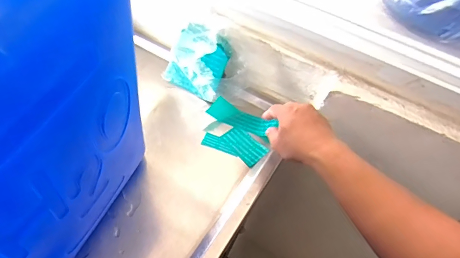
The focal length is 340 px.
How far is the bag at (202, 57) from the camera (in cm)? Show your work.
Edges: (214, 29), (184, 89)
Actual size: about 12.3 cm
Apparent size = sqrt((214 - 184)^2 + (89 - 29)^2) = 67 px
Distance = focal length * actual size / apparent size = 340 * 12.3 / 67 = 62.4 cm
